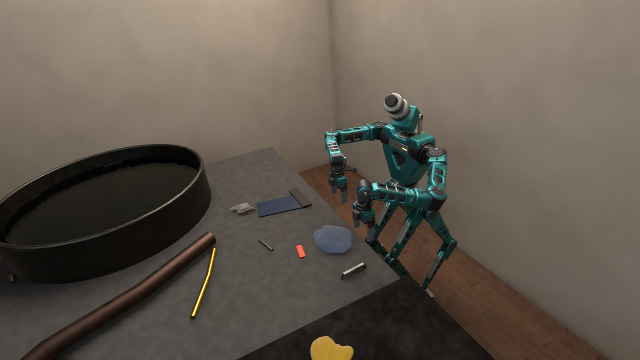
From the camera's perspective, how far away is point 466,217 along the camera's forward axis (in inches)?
94.83

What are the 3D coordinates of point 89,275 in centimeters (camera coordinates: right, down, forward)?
(-111.1, 46.0, 158.0)

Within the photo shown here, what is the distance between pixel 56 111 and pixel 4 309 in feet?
5.628

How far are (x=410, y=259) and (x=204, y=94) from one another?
230.8 centimetres

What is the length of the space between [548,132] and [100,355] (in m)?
2.258

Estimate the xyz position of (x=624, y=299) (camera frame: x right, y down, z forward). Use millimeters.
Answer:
(1494, 586, 1609)

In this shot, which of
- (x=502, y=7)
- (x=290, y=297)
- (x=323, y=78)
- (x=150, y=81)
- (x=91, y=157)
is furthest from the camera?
(x=323, y=78)

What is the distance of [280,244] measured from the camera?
5.571 feet

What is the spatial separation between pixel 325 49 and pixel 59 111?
2.396 metres

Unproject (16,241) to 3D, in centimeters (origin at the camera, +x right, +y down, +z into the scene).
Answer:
(-152.6, 30.9, 164.9)

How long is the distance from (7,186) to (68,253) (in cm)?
181.2

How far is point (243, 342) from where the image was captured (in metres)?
1.235

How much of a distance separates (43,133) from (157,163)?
1.120 metres

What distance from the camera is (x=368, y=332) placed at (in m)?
1.198

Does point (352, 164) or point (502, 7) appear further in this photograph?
point (352, 164)

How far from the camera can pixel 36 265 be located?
59.98 inches

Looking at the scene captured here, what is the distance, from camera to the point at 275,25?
10.029ft

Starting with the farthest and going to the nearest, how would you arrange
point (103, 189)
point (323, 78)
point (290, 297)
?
point (323, 78), point (103, 189), point (290, 297)

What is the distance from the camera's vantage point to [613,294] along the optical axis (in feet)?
5.407

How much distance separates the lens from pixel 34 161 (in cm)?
265.9

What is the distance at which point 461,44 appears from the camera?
201.6 cm

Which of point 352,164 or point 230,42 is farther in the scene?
point 352,164

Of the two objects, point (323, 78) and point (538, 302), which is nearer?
point (538, 302)
